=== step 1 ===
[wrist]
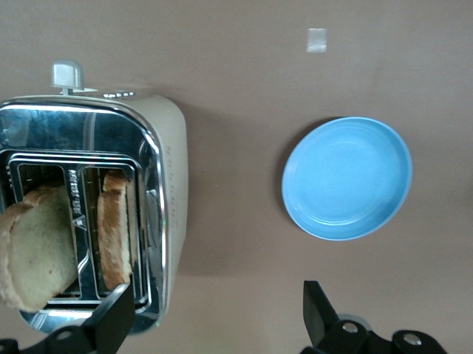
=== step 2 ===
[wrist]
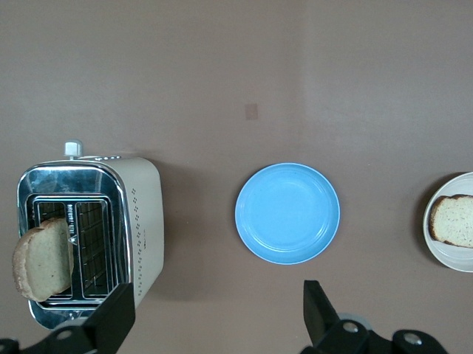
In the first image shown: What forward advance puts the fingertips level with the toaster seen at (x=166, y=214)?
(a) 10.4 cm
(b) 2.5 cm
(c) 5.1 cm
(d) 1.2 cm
a
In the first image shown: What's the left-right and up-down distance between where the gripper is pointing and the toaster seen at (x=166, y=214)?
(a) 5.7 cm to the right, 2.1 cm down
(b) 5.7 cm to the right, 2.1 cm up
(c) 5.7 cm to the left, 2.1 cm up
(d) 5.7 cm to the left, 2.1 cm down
c
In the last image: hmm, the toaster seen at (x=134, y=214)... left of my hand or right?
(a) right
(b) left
b
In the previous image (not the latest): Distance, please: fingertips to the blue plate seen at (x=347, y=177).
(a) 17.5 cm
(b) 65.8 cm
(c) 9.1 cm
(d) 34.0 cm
d
